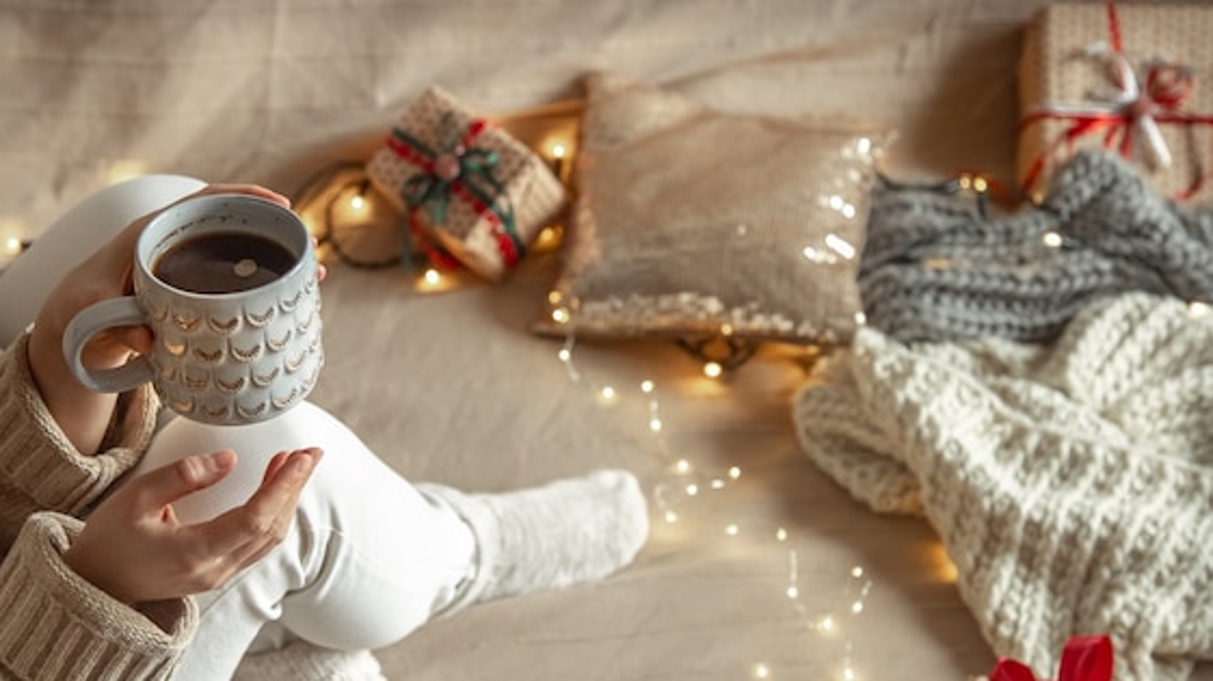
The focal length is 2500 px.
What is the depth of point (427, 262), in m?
2.14
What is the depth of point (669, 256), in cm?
203.7
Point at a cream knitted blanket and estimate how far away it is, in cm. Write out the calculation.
Pixel: (1045, 476)
Edge pixels: (846, 351), (1209, 580)
Size in the image = √((1209 - 846)² + (580 - 351)²) = 429 px
Physical size ≈ 32.5 cm
Distance = focal length · physical size / size in the image = 2500 · 32.5 / 429 = 189.4 cm
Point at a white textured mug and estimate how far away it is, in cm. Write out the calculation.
Pixel: (217, 312)
Edge pixels: (96, 390), (310, 236)
Size in the image = √((310 - 96)² + (390 - 236)²) = 264 px
Physical size ≈ 14.8 cm
Distance = focal length · physical size / size in the image = 2500 · 14.8 / 264 = 140.2 cm
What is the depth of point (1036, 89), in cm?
213.0
